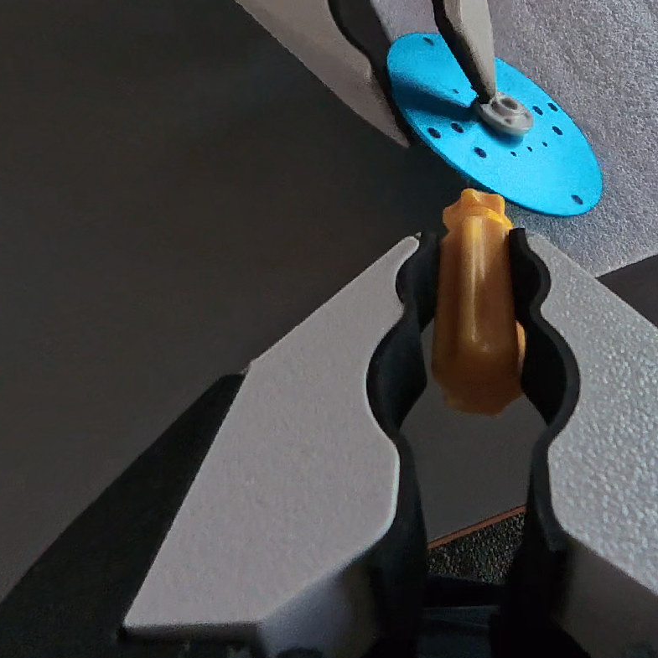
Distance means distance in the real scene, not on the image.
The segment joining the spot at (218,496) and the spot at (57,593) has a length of 17mm.
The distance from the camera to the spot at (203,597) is 72mm.
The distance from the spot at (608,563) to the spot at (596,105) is 209mm.
